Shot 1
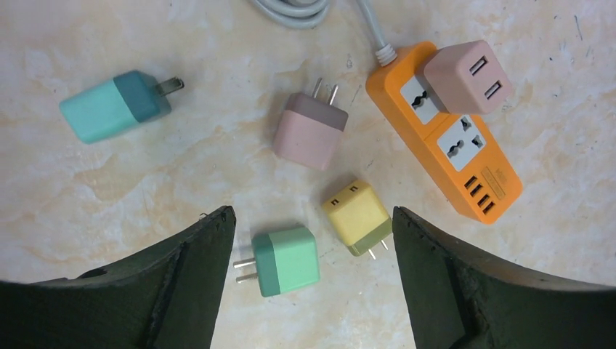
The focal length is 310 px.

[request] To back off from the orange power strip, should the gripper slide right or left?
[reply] left
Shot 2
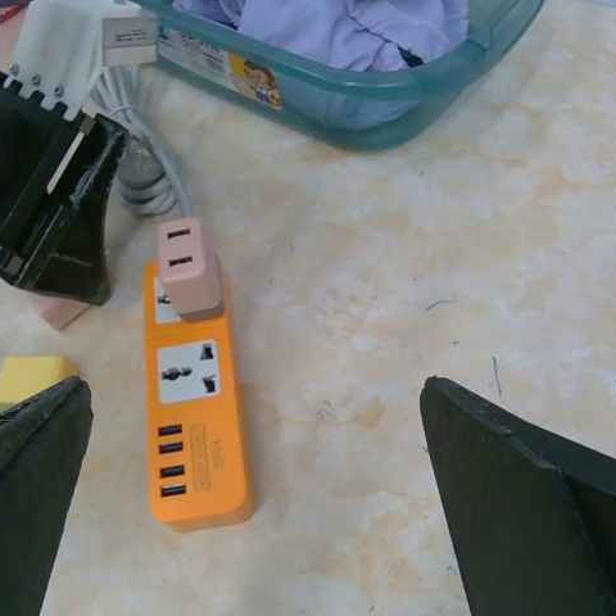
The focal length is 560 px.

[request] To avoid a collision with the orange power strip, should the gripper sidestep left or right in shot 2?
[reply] right
